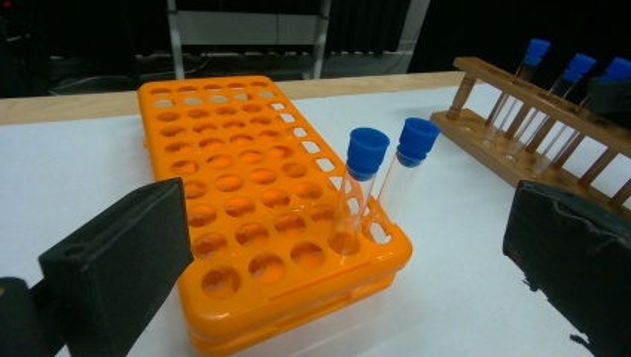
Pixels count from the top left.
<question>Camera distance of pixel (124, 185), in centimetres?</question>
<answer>approximately 25 cm</answer>
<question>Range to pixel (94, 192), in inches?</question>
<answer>approximately 10 in</answer>
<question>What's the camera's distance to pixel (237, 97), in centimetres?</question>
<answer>approximately 30 cm</answer>
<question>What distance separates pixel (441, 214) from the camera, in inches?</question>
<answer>approximately 11 in</answer>
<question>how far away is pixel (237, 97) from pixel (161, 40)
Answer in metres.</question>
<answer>approximately 1.95 m</answer>
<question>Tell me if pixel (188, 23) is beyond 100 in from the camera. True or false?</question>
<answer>false</answer>
